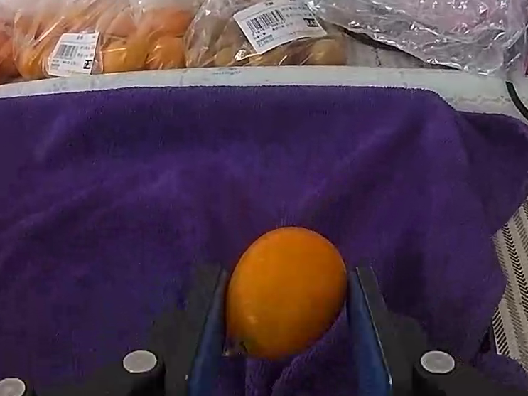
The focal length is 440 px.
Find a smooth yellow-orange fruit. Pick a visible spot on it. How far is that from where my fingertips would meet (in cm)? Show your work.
Where the fingertips would meet: at (290, 288), depth ≈ 12.9 cm
Smooth yellow-orange fruit: at (285, 295), depth ≈ 10.1 cm
Forward = object depth − fingertip depth = 10.1 − 12.9 = -2.8 cm
Right of the fingertips ≈ -0.2 cm
Down from the fingertips ≈ -0.6 cm
Distance = √(forward² + right² + down²) = √((-2.8)² + (-0.2)² + (-0.6)²) = 2.9 cm
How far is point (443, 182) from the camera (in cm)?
16.8
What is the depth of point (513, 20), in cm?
19.2
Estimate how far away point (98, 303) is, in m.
0.164
